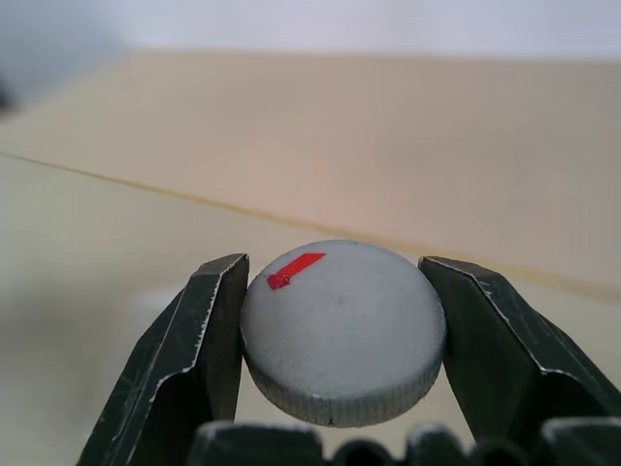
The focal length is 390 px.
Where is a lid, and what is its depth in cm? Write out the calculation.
Pixel: (341, 329)
Endpoints: (242, 333), (445, 333)
Size in the image = 445 − 242 = 203 px
Real size ≈ 4.3 cm
Depth = focal length × real size ÷ size in the image = 390 × 4.3 ÷ 203 = 8.3 cm
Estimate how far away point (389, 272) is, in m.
0.091
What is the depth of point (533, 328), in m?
0.063
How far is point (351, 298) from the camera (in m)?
0.084
